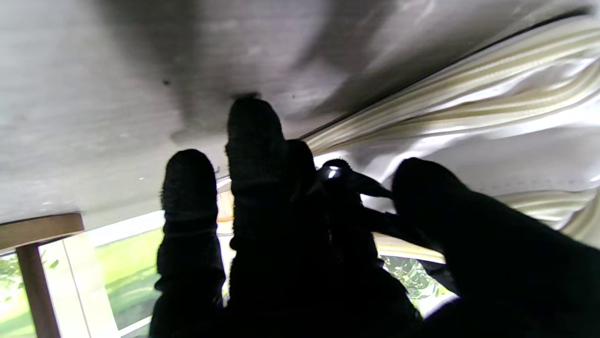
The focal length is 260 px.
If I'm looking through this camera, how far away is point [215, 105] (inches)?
~3.0 inches
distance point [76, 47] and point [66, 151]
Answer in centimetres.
~5.5 centimetres
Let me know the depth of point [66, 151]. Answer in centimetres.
~7.5 centimetres
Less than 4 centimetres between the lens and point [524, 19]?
no
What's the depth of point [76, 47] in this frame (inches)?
~1.5 inches
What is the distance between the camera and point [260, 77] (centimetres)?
~6.6 centimetres
